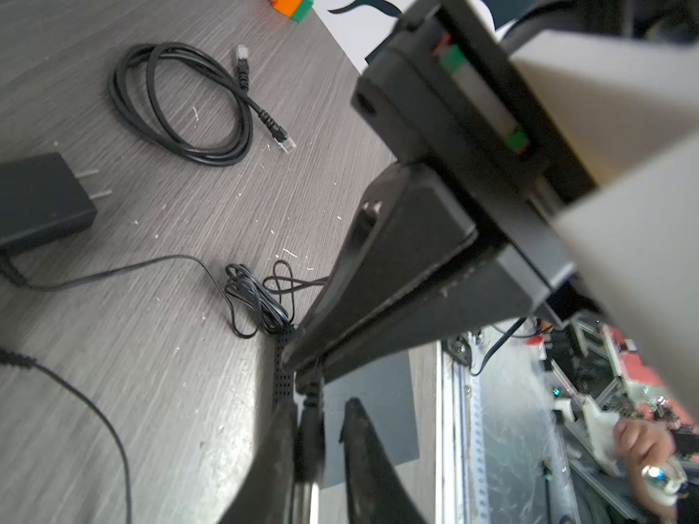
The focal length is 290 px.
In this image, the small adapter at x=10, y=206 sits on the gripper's left.
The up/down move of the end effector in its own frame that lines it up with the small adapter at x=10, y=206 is 45 millimetres up.
